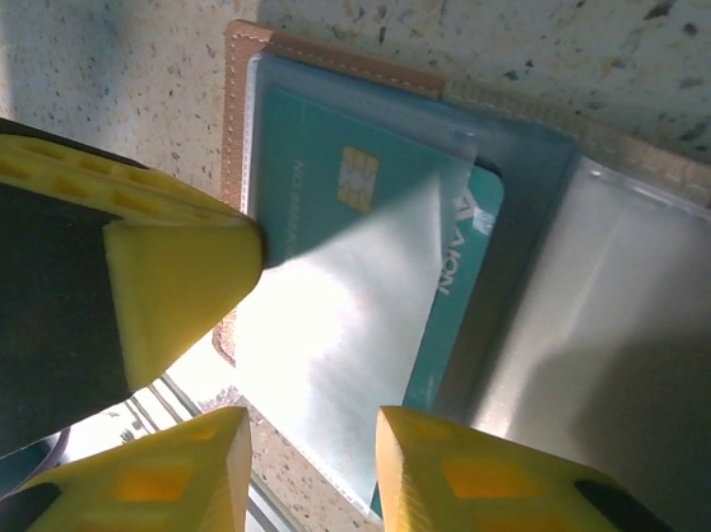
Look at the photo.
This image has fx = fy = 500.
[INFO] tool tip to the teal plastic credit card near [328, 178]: 0.05 m.
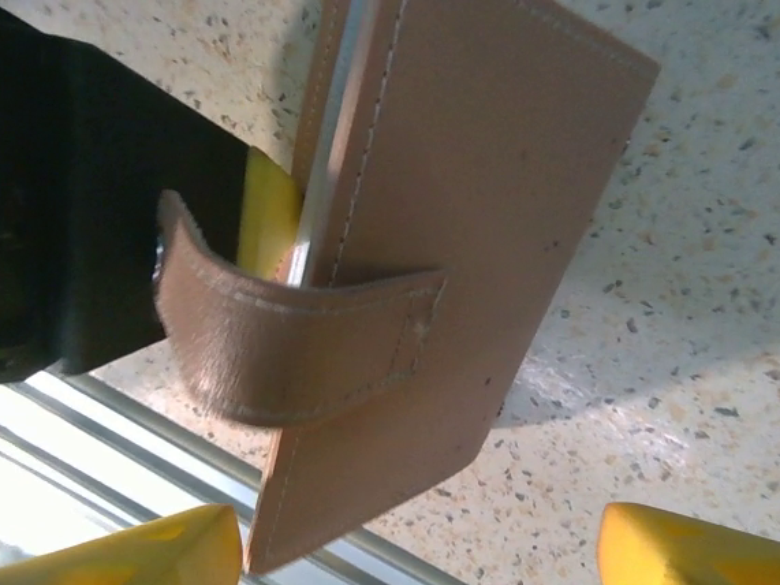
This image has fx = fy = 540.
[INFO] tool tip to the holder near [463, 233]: 0.05 m.
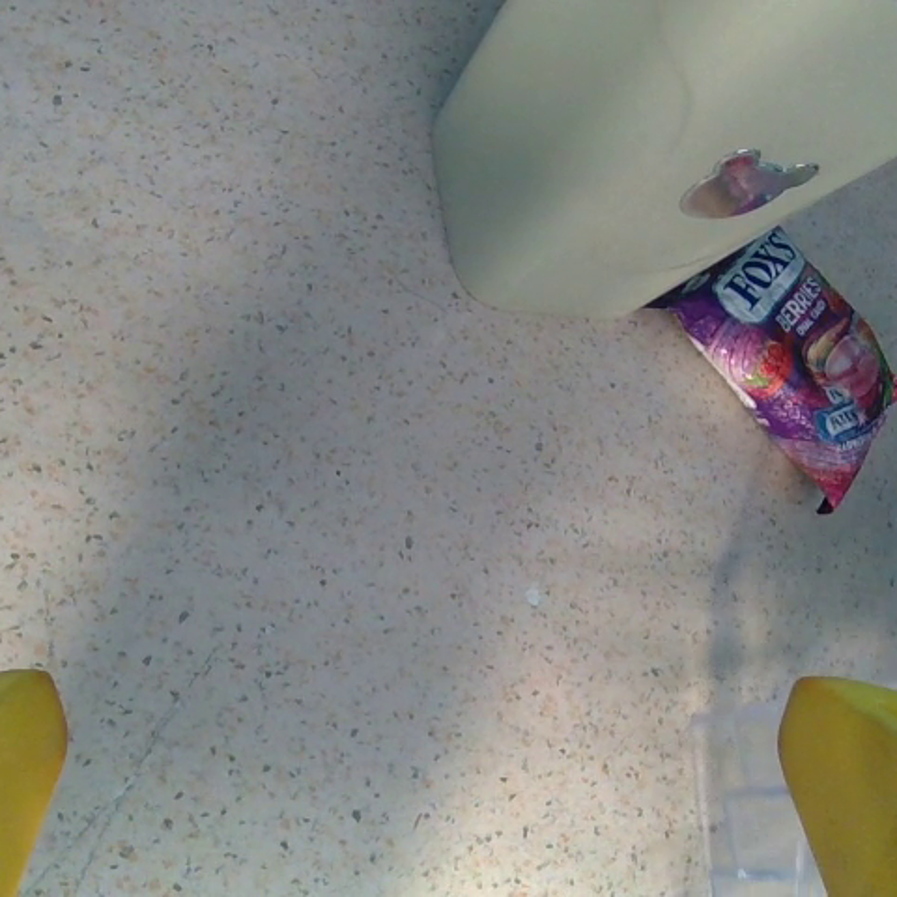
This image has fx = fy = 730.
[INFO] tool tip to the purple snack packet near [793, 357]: 0.37 m.
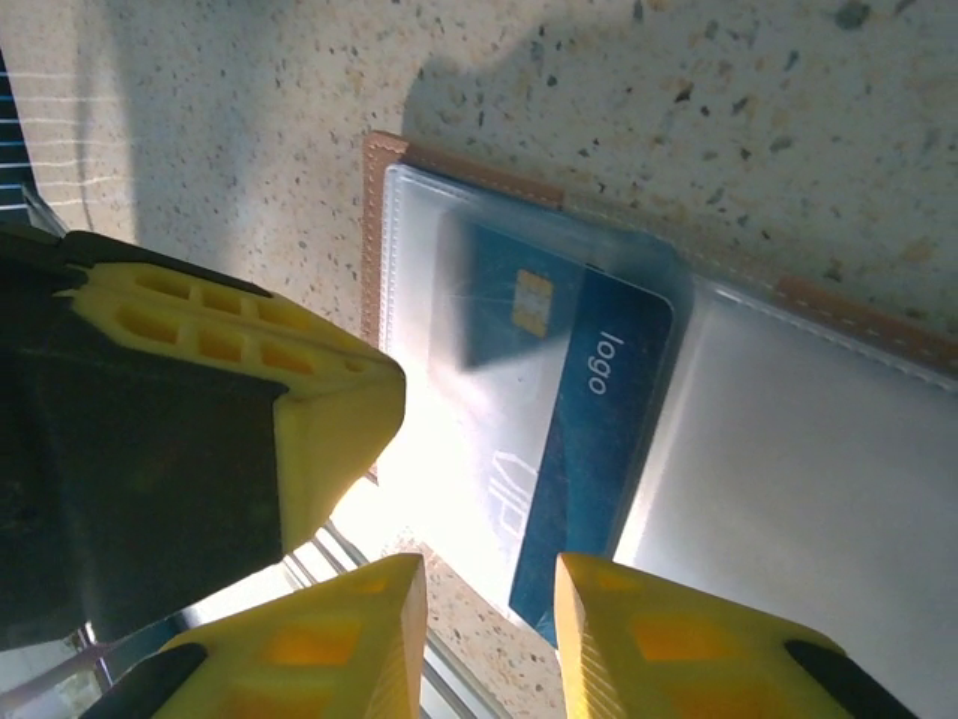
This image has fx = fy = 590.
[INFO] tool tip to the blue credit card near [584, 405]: 0.04 m.
